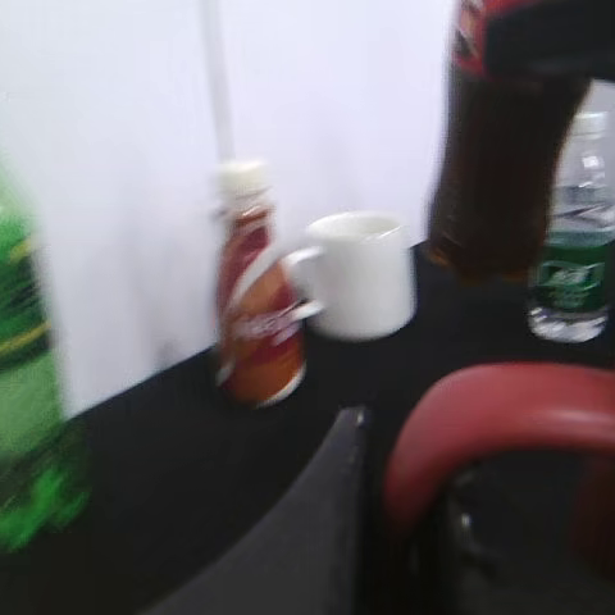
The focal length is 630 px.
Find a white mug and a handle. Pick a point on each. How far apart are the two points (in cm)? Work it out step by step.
White mug: at (355, 272), depth ≈ 50.3 cm
Handle: at (309, 308), depth ≈ 51.7 cm
Gap in the image plane ≈ 4.8 cm
Depth gap = 51.7 - 50.3 = 1.4 cm
Distance = sqrt(gap in the image plane^2 + depth gap^2) = sqrt(4.8^2 + 1.4^2) = 5.0 cm
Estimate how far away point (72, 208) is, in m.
0.412
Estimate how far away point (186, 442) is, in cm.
39.1
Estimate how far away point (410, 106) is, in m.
0.715
